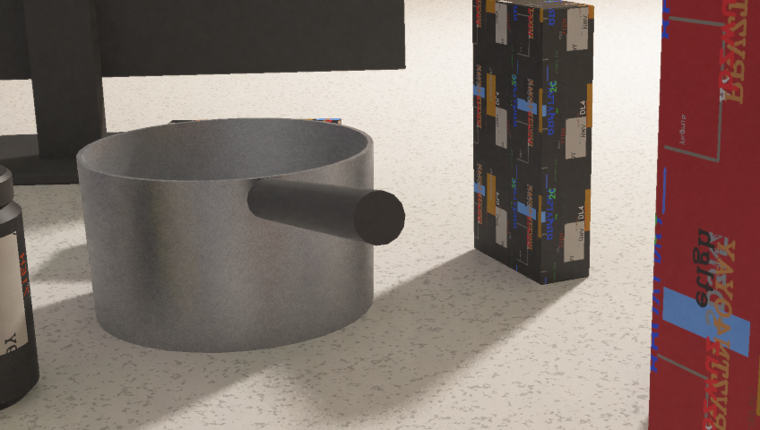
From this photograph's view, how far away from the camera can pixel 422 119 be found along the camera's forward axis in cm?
126.7

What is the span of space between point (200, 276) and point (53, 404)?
10.0 cm

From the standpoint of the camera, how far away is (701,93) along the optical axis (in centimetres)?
34.5

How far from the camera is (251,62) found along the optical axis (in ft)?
3.583

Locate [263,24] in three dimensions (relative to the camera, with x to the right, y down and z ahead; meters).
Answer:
(-0.101, -0.166, 1.083)

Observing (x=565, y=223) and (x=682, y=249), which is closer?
(x=682, y=249)

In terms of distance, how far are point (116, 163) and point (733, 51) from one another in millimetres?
499

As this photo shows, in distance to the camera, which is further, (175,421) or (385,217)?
(175,421)

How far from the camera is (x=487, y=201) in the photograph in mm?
808

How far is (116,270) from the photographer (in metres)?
0.675

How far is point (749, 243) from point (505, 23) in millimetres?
436

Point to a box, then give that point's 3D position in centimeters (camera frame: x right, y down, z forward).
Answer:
(533,135), at (9.2, -4.7, 74.2)

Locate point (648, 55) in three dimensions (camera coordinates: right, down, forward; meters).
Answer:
(0.354, -0.210, 1.640)

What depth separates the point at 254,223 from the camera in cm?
64.8

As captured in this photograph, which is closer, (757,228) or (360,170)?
(757,228)

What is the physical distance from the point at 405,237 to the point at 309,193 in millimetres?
321

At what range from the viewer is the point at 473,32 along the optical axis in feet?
2.606

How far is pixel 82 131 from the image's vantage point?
3.550 ft
